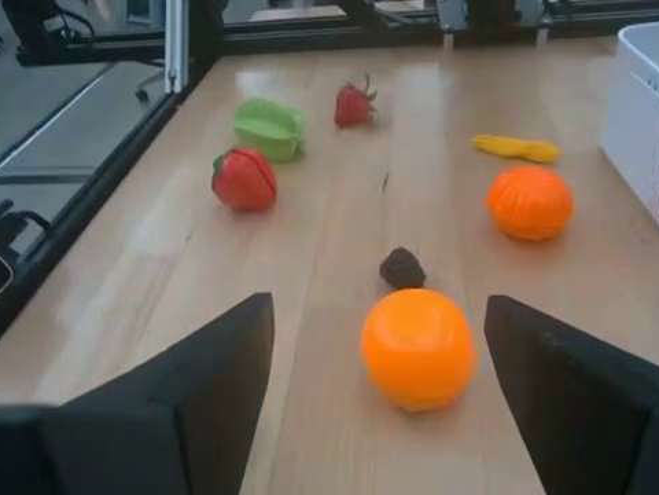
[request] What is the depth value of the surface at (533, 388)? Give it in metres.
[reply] 0.086 m
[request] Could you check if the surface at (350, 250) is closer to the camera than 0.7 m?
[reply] Yes
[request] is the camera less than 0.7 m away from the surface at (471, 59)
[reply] Yes
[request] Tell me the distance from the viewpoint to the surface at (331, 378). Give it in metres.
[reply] 0.232 m
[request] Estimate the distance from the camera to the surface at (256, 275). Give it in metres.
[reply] 0.292 m
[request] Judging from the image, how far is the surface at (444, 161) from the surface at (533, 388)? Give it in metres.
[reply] 0.297 m
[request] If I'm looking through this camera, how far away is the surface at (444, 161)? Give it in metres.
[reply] 0.361 m
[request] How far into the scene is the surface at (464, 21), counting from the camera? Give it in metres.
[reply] 0.526 m
